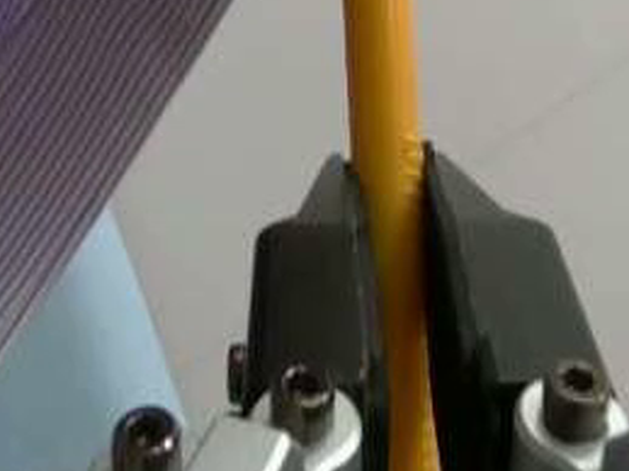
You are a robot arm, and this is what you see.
Operator: Along the viewing direction, how far away is point (418, 433)?
Robot: Approximately 119 mm.
Operator: Along the viewing direction, how far away is point (384, 202)?
Robot: Approximately 120 mm.
Operator: Along the viewing direction, how far away is point (375, 18)?
Robot: Approximately 124 mm.
